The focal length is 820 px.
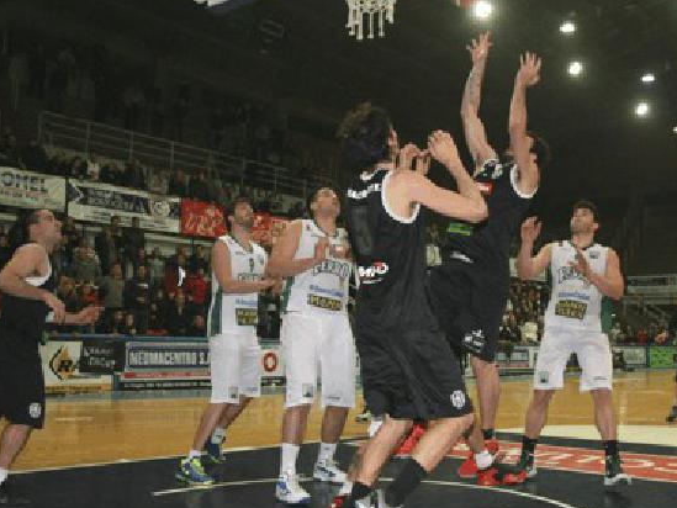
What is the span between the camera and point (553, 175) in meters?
35.0

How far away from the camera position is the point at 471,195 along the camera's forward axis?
4.32 metres

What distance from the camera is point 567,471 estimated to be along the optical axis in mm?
6563

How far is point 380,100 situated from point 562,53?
609 cm

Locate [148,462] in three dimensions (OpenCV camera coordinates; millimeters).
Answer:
(-1628, 1801, 7241)

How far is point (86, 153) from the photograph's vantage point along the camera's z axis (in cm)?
2062

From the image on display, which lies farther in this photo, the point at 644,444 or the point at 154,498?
the point at 644,444

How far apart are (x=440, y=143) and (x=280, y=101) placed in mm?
24384

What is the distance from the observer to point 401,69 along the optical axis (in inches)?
1026

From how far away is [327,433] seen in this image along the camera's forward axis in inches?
240

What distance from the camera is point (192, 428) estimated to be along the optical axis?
33.6 feet

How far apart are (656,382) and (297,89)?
48.8 feet

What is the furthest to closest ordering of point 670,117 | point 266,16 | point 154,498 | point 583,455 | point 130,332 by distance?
1. point 670,117
2. point 266,16
3. point 130,332
4. point 583,455
5. point 154,498

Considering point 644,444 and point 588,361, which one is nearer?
point 588,361

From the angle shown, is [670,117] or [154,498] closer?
[154,498]

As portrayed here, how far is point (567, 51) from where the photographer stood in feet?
81.6

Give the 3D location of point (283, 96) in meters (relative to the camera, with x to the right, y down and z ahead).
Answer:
(-1.86, -5.33, 28.24)

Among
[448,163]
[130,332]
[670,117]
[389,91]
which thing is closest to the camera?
[448,163]

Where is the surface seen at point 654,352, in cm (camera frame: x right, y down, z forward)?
(1178, 366, 2997)

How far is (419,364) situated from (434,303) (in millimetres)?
1978

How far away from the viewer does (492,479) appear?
594 cm

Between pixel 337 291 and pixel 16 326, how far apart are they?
225 centimetres

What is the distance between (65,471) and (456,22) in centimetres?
1886
